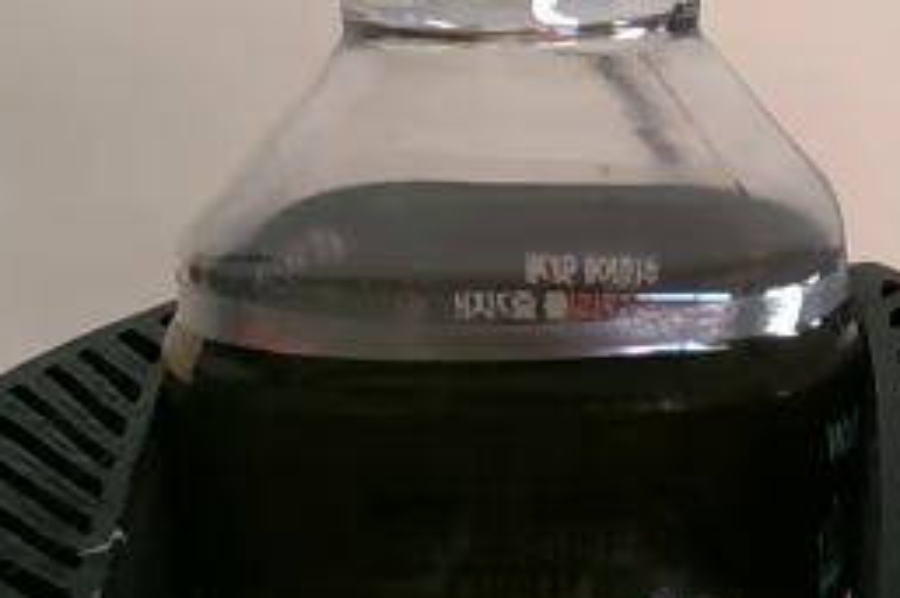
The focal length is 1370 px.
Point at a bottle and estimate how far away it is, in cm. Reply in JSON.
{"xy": [516, 361], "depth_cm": 9.9}
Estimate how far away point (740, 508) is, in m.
0.104
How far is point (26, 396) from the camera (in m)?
0.110
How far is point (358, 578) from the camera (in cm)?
10.3
